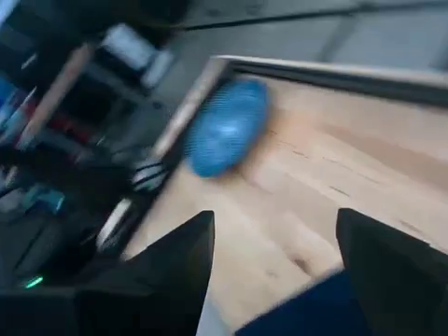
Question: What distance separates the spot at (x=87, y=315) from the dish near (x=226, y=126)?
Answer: Approx. 599 mm

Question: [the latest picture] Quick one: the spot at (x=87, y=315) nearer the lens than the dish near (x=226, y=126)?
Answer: Yes

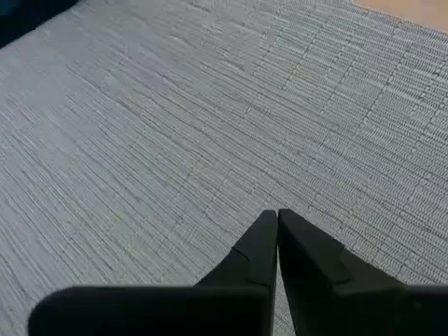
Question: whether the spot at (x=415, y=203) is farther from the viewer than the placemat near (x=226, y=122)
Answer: No

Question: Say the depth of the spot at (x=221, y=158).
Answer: Approx. 197 mm

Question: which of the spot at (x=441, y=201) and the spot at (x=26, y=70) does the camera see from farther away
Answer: The spot at (x=26, y=70)

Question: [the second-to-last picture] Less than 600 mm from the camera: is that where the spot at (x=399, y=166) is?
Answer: Yes

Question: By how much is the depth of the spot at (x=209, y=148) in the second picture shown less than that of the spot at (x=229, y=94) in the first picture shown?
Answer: 464 mm

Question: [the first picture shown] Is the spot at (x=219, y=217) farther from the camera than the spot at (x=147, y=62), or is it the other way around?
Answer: The spot at (x=147, y=62)

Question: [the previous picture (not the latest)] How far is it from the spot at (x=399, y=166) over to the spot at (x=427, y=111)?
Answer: Approx. 72 mm

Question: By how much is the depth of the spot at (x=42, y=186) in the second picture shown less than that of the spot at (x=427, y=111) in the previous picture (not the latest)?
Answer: 69 mm

